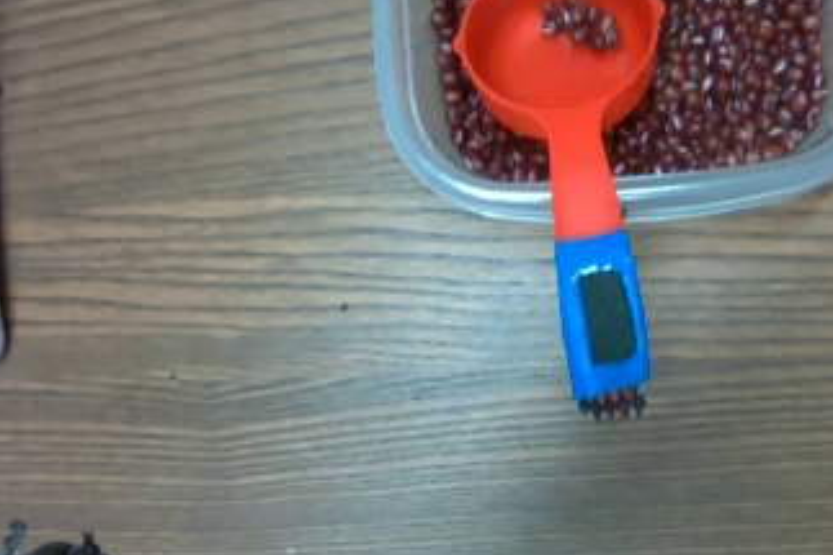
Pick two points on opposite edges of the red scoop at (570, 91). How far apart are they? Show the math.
Real size ≈ 5.7 cm
Opposite edges: (467, 71), (636, 105)
Apparent size = √((636 − 467)² + (105 − 71)²) = 172 px
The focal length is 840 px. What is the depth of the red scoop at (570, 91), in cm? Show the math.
Depth = focal length × real size / apparent size = 840 × 5.7 / 172 = 27.8 cm
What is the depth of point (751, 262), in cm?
31.9
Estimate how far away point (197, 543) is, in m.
0.336
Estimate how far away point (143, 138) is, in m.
0.340
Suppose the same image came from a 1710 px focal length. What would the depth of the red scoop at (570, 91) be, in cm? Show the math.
Depth = focal length × real size / apparent size = 1710 × 5.7 / 172 = 56.7 cm
